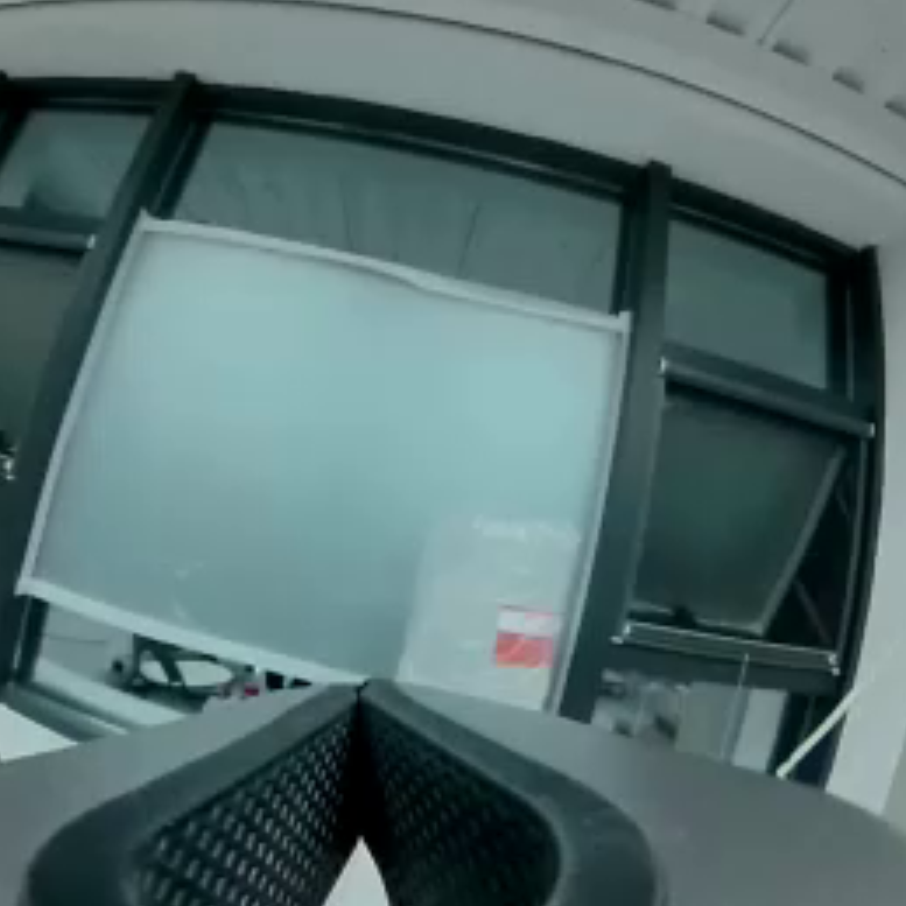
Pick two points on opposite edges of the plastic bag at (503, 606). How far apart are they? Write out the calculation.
Actual size ≈ 26.3 cm
Opposite edges: (418, 588), (565, 620)
Size in pixels = sqrt((565 - 418)^2 + (620 - 588)^2) = 150 px
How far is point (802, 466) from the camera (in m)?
1.516
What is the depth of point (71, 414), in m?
1.485
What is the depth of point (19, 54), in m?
1.606
